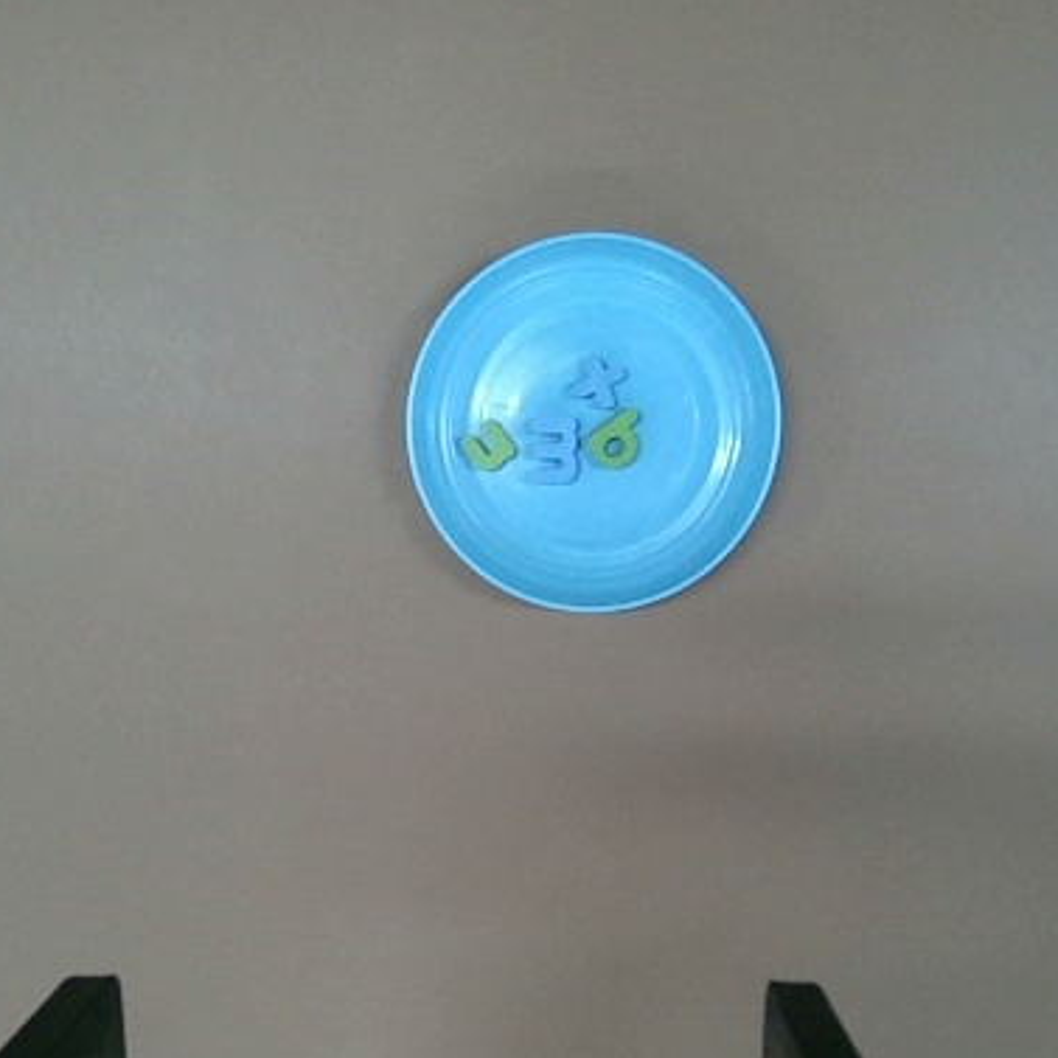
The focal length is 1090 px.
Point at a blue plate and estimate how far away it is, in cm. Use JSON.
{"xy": [593, 394], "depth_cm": 59.5}
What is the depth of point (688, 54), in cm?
57.3
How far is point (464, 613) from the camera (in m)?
0.624
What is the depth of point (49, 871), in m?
0.655
